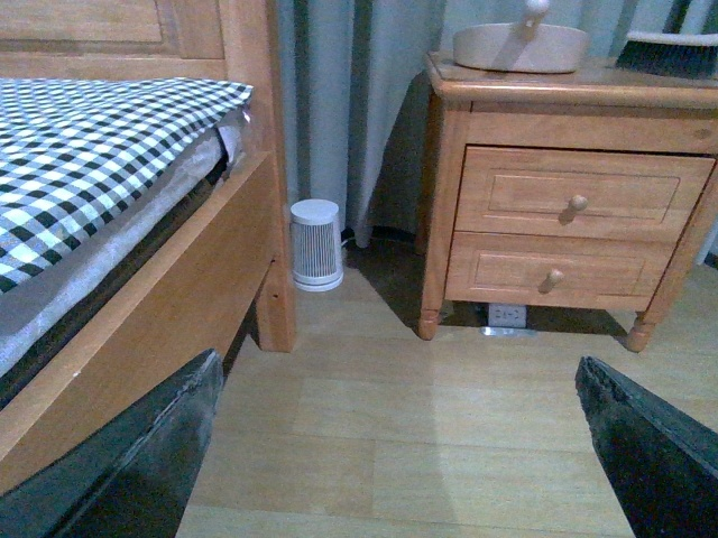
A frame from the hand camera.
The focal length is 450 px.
Input: how far forward along the gripper's pointing direction is the black-and-white checked cover @ column 91, row 145 relative to the finger tips
I need it in cm. Tell me briefly.
Output: Close to 24.7 cm.
Input: Sideways move to line up with the black-and-white checked cover @ column 91, row 145, please. I need it in cm. Tell me briefly.
Output: 20.1 cm left or so.
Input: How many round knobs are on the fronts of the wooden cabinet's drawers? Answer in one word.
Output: Two
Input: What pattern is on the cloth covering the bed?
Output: Dark-and-white checks
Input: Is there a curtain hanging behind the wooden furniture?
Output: Yes, a curtain hangs behind it.
